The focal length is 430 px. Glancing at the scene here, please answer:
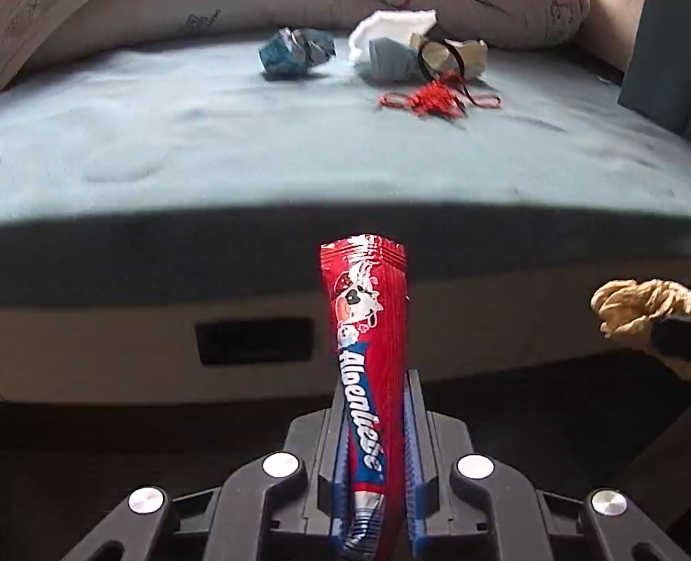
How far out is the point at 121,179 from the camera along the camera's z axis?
0.644 feet

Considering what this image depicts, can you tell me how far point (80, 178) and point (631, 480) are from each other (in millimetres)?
1201

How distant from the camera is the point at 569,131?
333 mm

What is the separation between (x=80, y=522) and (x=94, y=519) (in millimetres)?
36

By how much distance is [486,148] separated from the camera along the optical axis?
0.870ft

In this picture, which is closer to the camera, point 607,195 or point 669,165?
point 607,195

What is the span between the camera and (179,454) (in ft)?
2.828

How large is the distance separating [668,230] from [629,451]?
2.552ft

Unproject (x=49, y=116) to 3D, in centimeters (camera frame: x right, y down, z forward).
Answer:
(-24.0, -13.0, 26.7)

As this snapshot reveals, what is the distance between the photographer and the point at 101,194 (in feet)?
0.604

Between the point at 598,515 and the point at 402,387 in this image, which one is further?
the point at 402,387

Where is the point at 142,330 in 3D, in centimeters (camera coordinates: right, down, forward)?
(-12.8, 3.1, 24.8)

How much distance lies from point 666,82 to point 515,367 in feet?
1.556

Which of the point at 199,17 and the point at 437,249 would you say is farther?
the point at 199,17

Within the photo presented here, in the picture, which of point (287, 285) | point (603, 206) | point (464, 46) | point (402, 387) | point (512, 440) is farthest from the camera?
point (512, 440)

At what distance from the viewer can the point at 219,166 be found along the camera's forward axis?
211 millimetres

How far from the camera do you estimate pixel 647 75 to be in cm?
45.5

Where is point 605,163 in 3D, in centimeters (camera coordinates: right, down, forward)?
(20.1, -9.3, 28.5)

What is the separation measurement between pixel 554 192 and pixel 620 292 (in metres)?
0.099

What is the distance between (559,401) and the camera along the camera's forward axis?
39.66 inches

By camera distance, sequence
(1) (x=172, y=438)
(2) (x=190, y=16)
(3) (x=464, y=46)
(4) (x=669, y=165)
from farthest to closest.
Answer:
(1) (x=172, y=438)
(2) (x=190, y=16)
(3) (x=464, y=46)
(4) (x=669, y=165)

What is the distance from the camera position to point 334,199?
0.195m

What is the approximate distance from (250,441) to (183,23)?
0.784m
